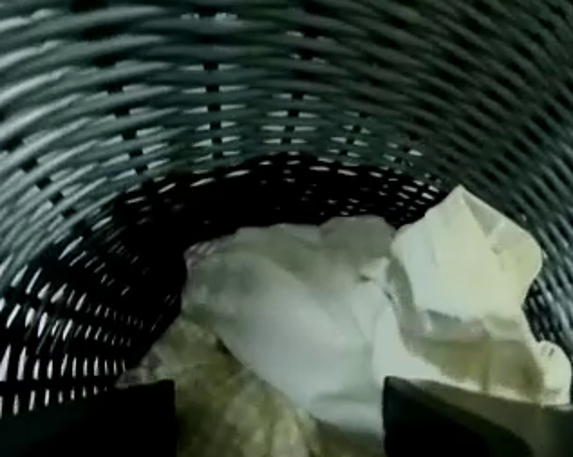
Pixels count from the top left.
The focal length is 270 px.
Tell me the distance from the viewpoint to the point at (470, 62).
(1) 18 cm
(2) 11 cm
2
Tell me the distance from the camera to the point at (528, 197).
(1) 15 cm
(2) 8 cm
1
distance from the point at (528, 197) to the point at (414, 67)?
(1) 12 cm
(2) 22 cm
1
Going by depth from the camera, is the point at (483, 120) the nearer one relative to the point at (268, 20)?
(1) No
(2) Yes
1
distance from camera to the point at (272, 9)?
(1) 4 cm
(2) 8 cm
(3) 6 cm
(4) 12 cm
2
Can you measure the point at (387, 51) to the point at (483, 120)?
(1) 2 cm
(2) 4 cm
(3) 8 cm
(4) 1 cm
3
